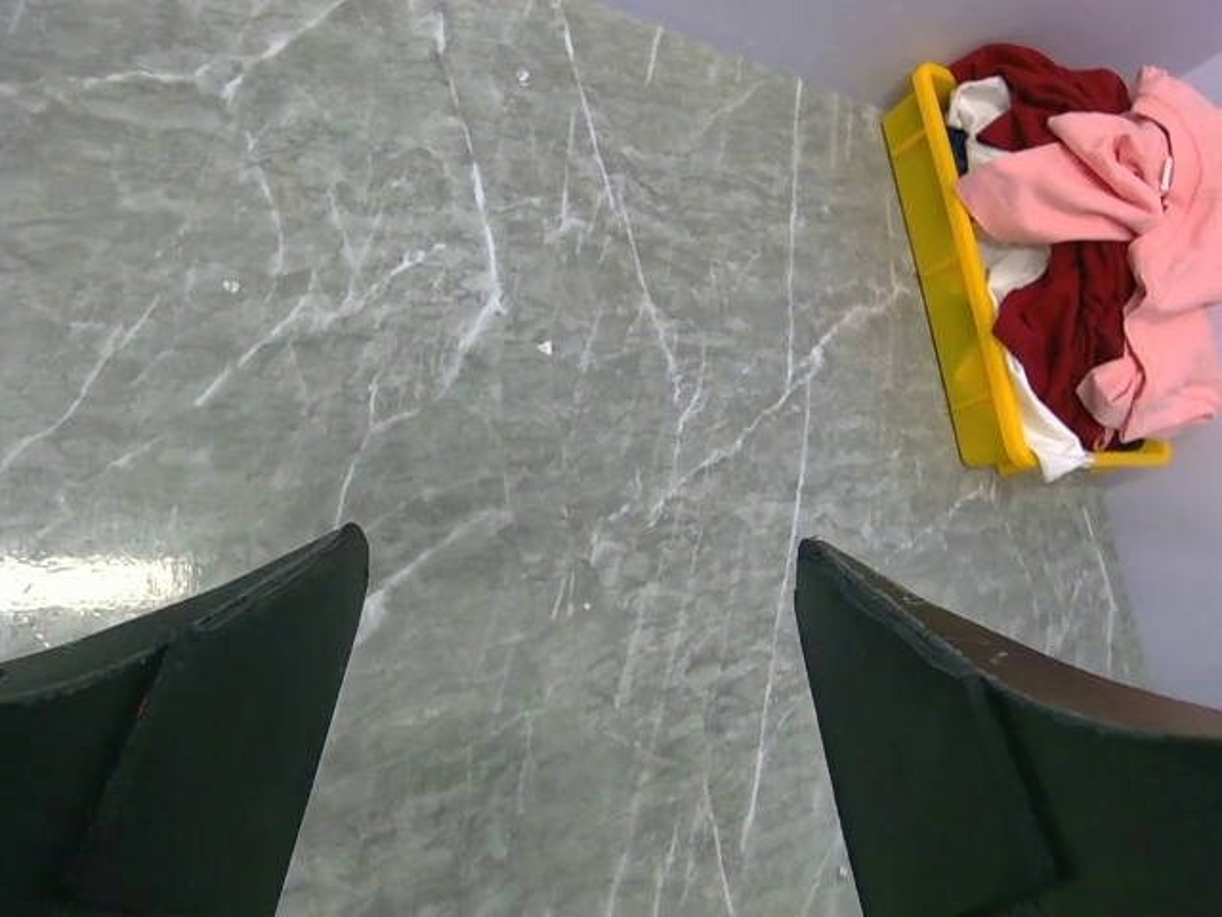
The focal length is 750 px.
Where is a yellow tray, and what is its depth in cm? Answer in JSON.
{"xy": [978, 383], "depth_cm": 61.7}
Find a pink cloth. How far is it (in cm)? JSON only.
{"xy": [1089, 186], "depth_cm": 58.4}
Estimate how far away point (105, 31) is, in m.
0.382
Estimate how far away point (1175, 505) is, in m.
0.701
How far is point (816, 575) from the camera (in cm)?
13.6
